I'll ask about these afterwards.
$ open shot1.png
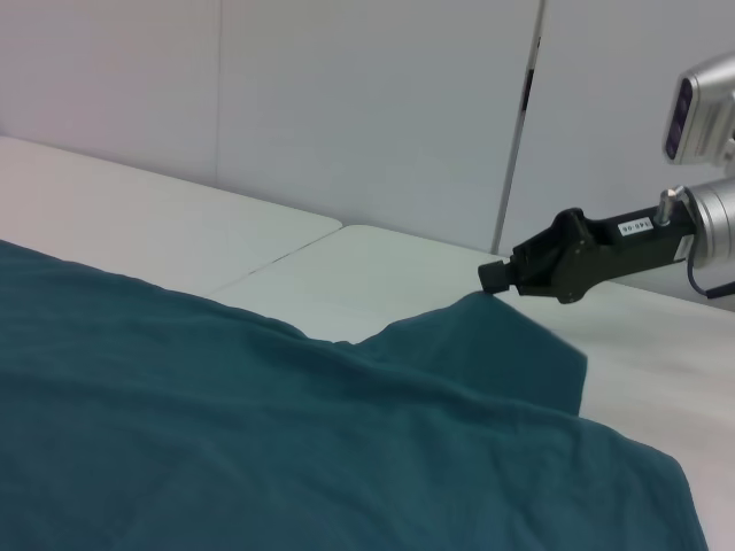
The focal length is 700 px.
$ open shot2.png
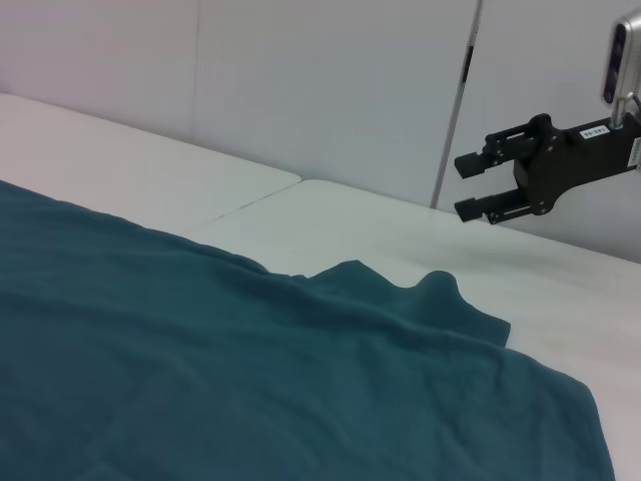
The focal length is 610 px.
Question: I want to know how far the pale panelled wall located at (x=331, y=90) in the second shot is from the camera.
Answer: 32.7 inches

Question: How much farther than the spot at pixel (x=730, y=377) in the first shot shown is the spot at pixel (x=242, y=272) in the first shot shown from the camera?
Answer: 3.6 inches

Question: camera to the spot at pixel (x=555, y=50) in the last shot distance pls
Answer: 27.8 inches

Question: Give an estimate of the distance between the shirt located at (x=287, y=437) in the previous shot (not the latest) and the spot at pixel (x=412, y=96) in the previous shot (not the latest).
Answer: 19.8 inches

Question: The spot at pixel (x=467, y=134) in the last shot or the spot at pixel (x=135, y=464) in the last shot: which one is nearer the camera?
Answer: The spot at pixel (x=135, y=464) in the last shot

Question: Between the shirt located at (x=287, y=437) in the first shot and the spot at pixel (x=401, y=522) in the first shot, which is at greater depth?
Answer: The shirt located at (x=287, y=437) in the first shot

